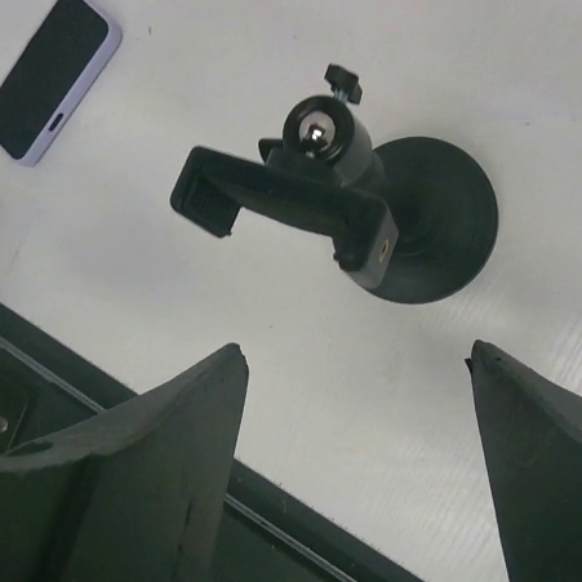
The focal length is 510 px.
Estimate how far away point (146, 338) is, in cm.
40.2
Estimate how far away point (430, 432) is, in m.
0.332
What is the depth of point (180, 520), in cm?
9.6
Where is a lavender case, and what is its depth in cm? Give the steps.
Pixel: (50, 76)
Edges: (3, 148), (97, 9)
Apparent span = sqrt((97 - 3)^2 + (148 - 9)^2) = 168 px
Actual span ≈ 14.7 cm
Depth = focal length * actual span / apparent span = 510 * 14.7 / 168 = 44.6 cm
